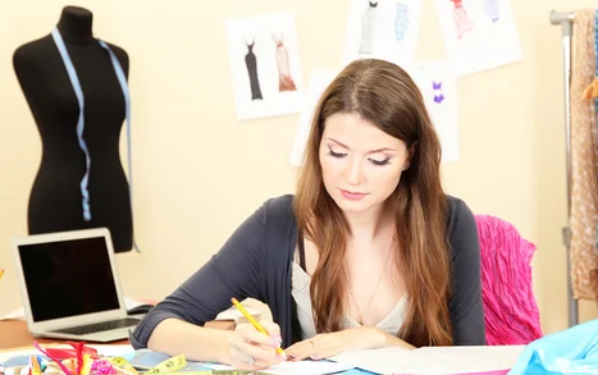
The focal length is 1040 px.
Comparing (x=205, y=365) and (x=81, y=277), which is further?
(x=81, y=277)

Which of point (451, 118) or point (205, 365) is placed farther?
point (451, 118)

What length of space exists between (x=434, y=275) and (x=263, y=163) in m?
2.04

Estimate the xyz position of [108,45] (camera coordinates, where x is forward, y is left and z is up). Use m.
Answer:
(3.64, 0.66, 0.50)

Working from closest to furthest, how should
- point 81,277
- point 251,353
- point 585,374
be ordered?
point 585,374
point 251,353
point 81,277

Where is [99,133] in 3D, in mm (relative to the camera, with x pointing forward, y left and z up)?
(3522, 674, 181)

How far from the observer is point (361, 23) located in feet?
13.8

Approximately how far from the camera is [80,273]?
298cm

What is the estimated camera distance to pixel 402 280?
2328mm

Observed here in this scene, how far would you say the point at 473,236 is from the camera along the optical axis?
2364 mm

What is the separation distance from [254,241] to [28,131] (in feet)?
7.17

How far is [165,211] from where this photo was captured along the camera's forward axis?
169 inches

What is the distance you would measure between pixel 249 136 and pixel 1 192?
3.41 feet

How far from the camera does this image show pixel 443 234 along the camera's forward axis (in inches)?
92.1

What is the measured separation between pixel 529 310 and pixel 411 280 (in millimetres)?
455

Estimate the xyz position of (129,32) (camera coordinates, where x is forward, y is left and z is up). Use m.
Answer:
(4.24, 0.69, 0.63)

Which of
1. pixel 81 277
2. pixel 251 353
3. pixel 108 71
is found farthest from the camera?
pixel 108 71

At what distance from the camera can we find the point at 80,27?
3.52 meters

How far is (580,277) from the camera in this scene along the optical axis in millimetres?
3644

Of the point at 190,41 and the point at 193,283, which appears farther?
the point at 190,41

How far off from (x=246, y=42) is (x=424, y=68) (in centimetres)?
72

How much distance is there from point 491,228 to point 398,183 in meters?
0.40

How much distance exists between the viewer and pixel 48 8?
423 cm
